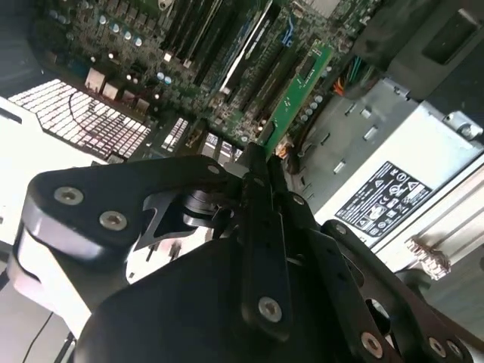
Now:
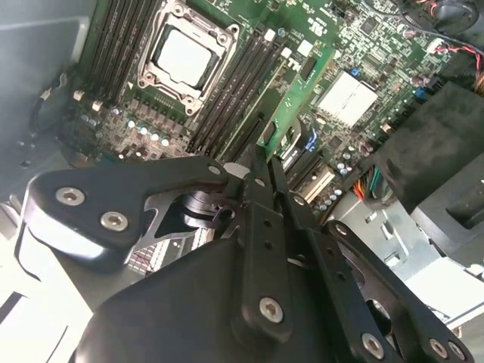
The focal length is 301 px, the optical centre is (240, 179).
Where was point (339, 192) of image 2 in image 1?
[320, 98]
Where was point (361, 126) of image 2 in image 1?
[340, 20]
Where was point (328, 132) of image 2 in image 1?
[306, 28]
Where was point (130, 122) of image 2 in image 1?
[101, 18]
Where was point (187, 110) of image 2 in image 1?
[160, 4]
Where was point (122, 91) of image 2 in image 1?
out of view
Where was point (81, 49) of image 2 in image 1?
out of view
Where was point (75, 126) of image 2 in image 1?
[45, 27]
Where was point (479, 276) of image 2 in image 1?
[460, 130]
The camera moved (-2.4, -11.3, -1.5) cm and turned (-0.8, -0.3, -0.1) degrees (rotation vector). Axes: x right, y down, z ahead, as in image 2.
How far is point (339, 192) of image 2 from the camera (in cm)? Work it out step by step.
Match in image 1: (320, 98)
Lens distortion: small
With the camera's turn undone = (320, 98) rotated by (0.8, 0.3, 0.1) degrees = (322, 93)
Shift in y = 93 - 192 = -99 px
Pixels from centre = 93 - 179 = -86 px
Depth = (focal length × move down - pixels from centre × move ahead) / shift = (301 × (-11.3) - (-86) × (-1.5)) / (-99) = (-3401.3 - 129) / (-99) = -3530.3 / (-99) = 35.7 cm
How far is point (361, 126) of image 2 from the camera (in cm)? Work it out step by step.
Match in image 1: (340, 20)
Lens distortion: small
With the camera's turn undone = (340, 20) rotated by (0.8, 0.3, 0.1) degrees = (343, 14)
Shift in y = 14 - 126 = -112 px
Pixels from centre = 14 - 179 = -165 px
Depth = (focal length × move down - pixels from centre × move ahead) / shift = (301 × (-11.3) - (-165) × (-1.5)) / (-112) = (-3401.3 - 247.5) / (-112) = -3648.8 / (-112) = 32.6 cm
